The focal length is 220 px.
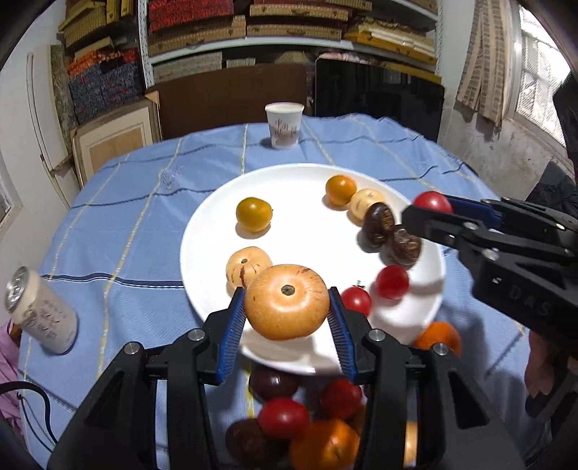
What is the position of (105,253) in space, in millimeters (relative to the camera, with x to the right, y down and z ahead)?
(-238, 20, 222)

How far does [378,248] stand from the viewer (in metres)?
0.225

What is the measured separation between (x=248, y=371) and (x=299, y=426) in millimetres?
66

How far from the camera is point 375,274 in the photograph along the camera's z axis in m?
0.204

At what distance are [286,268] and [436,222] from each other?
3.36 inches

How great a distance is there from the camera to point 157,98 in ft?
2.828

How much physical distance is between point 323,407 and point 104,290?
243mm

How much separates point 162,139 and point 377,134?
1082mm

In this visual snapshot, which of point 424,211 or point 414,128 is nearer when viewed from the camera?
point 424,211

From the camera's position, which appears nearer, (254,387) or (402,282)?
(254,387)

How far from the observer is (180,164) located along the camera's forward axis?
379 millimetres

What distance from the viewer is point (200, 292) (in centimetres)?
16.2

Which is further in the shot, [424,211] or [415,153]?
[415,153]

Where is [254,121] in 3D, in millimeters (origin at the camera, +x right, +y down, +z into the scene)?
(-174, -650, 1110)

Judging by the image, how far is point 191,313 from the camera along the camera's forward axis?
0.597ft

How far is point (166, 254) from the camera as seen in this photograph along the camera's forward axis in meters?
0.228

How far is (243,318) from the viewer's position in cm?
10.7

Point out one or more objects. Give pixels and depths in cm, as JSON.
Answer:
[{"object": "yellow-orange fruit", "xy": [254, 214], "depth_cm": 22.0}, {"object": "counter", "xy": [119, 224], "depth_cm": 26.4}, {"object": "smaller pale fruit", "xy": [246, 266], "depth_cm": 16.7}, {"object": "tan round fruit", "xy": [286, 301], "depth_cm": 10.2}, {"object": "white plate", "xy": [296, 173], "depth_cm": 29.1}]
